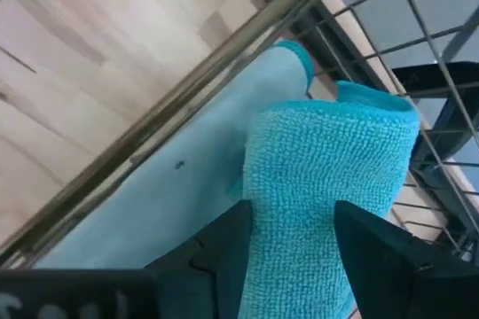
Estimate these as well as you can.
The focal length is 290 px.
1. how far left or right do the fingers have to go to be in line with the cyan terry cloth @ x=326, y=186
0.5 inches to the right.
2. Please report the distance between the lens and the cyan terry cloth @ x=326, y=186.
4.3 inches.
